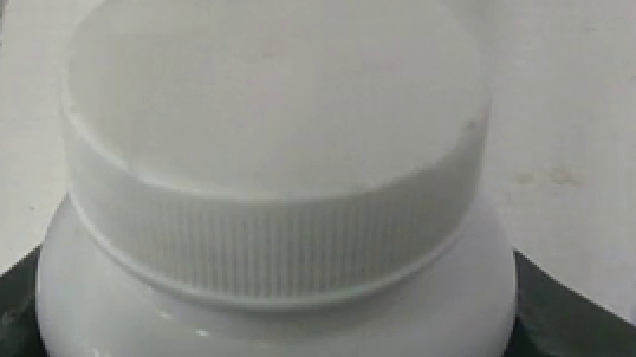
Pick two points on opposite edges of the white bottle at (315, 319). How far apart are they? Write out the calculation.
Actual size ≈ 4.8 cm
Opposite edges: (39, 319), (511, 319)
Size in the image = 511 - 39 = 472 px
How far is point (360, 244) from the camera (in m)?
0.075
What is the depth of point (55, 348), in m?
0.094
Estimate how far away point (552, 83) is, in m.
0.308
